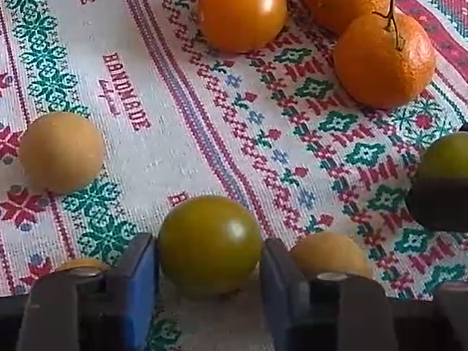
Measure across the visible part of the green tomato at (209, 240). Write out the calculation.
Physical span ≈ 2.7 cm
Endpoints: (209, 196), (209, 295)
Span in pixels = 295 - 196 = 99 px
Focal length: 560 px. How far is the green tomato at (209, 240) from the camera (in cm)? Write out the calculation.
Distance from the camera = focal length * physical span / span in pixels = 560 * 2.7 / 99 = 15.3 cm
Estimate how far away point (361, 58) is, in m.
0.199
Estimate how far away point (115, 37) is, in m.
0.229
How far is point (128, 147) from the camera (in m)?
0.195
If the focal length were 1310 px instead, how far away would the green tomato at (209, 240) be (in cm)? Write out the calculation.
Distance from the camera = focal length * physical span / span in pixels = 1310 * 2.7 / 99 = 35.7 cm
